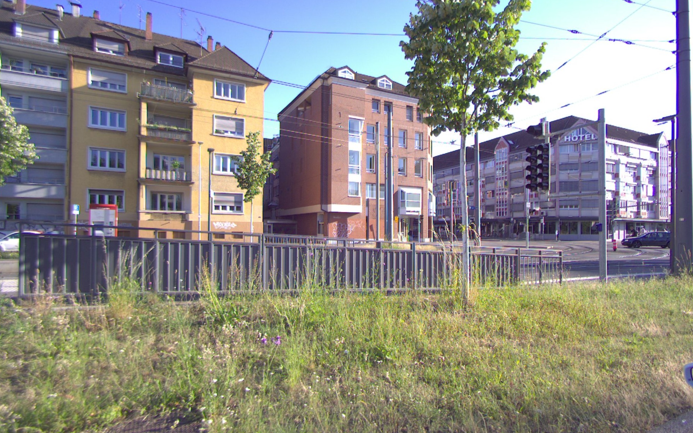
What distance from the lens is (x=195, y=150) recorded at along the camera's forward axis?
3171cm

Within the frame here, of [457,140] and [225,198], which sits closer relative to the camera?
[457,140]

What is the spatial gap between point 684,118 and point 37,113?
3883cm

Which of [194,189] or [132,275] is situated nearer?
[132,275]

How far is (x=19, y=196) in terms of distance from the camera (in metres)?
29.1

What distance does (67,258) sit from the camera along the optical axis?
446 cm

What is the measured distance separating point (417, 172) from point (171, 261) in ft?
139

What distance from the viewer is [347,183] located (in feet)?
129

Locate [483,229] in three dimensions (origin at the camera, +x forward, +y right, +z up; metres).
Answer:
(78.11, 29.50, -2.63)

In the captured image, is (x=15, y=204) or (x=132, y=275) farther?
(x=15, y=204)

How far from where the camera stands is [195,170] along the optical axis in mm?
31637

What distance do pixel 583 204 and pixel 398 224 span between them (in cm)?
3778

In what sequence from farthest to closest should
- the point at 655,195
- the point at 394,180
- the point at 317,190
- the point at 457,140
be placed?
the point at 655,195 → the point at 394,180 → the point at 317,190 → the point at 457,140

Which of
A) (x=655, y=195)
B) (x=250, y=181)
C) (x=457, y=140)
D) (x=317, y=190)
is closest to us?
(x=457, y=140)

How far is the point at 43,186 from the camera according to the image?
95.1 feet

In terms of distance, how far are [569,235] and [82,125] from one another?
68537mm

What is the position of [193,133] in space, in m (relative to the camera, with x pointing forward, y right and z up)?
(31.66, -13.23, 6.86)

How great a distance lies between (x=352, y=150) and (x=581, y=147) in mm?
44227

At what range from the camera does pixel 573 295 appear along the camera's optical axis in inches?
283

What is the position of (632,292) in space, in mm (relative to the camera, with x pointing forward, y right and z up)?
(7790, 6161, -1572)

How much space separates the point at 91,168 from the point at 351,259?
3254 cm

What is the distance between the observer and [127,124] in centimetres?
3170

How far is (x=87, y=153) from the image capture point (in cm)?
3046
